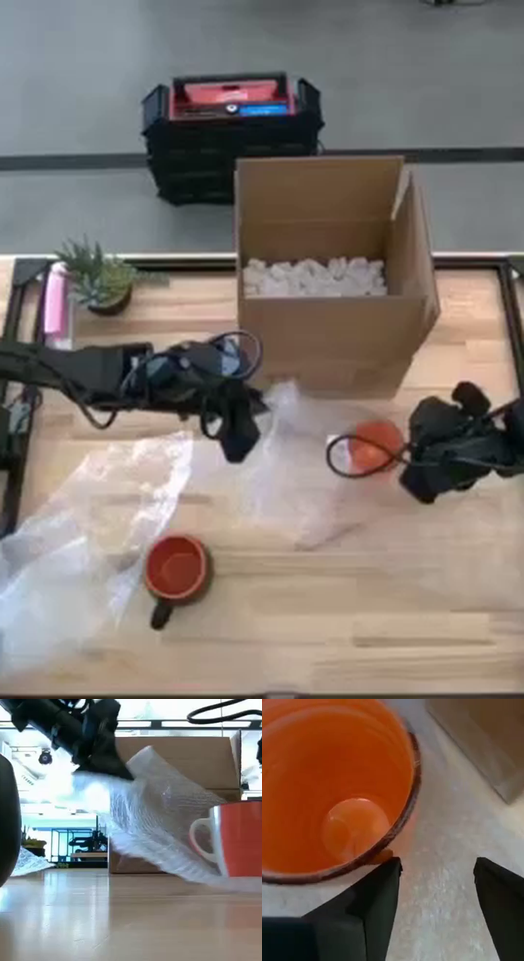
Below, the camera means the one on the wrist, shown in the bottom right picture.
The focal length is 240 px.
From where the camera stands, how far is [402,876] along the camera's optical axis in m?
0.17

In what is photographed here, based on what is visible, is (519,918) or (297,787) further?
(297,787)

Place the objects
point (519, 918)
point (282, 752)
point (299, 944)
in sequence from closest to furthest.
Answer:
point (299, 944) < point (519, 918) < point (282, 752)

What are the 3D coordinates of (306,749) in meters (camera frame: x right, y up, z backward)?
(-0.049, 0.046, -0.143)

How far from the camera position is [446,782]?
0.18 m

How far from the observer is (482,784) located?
7.19 inches

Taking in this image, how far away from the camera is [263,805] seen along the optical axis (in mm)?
136

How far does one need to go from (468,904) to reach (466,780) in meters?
0.10

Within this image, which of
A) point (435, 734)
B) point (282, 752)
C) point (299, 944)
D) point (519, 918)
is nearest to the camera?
point (299, 944)

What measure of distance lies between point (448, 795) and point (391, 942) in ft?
0.38

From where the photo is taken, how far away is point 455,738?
0.19 metres

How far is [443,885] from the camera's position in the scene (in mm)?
166

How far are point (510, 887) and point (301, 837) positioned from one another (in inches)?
5.02

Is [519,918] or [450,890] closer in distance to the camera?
[519,918]

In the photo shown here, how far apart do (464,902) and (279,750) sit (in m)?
0.15

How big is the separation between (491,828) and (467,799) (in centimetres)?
2.9

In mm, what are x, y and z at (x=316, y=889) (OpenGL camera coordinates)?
(-52, -41, -172)

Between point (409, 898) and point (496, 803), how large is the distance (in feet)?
0.32

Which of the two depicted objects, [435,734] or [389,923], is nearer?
[389,923]

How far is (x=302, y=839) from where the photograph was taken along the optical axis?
0.508ft

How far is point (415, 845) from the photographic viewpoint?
17.5 centimetres

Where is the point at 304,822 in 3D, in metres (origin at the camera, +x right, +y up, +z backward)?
(-0.056, 0.005, -0.159)

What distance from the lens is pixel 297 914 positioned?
0.17 m
